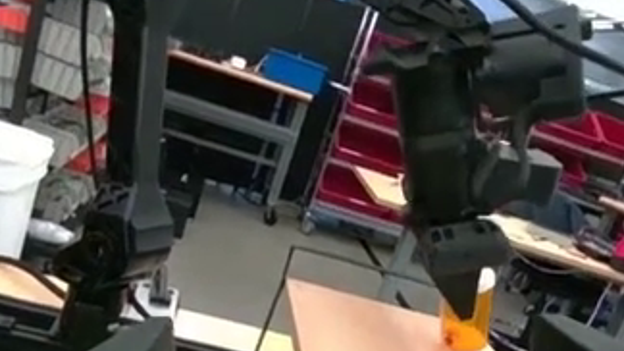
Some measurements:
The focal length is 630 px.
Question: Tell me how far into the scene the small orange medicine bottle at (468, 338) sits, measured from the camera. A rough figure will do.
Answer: 0.5 m

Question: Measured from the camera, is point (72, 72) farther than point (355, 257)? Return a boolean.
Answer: false

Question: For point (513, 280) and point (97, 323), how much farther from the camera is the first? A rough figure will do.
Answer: 2.8 m

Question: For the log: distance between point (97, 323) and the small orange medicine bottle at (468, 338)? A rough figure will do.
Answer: 0.3 m

